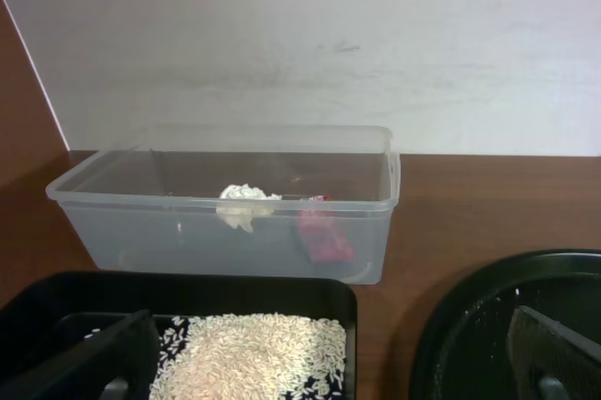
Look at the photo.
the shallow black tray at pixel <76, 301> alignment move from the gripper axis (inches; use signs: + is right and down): -9, 6
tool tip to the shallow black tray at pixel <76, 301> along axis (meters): 0.17
